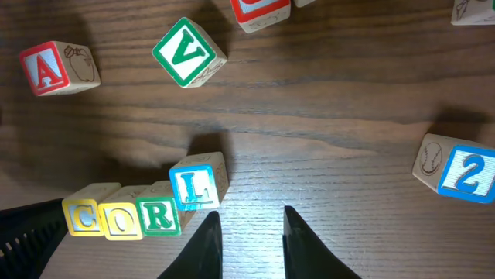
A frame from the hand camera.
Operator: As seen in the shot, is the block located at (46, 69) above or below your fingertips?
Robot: In the shot, the block located at (46, 69) is above the fingertips.
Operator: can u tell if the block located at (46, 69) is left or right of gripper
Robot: Left for the block located at (46, 69).
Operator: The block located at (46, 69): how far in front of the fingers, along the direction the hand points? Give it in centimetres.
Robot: Around 9.3 cm forward.
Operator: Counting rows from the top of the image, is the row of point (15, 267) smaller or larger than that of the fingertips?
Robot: The row number is larger for point (15, 267).
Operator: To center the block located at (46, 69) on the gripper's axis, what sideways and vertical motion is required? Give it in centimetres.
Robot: Go 12.9 cm left and 4.5 cm up.
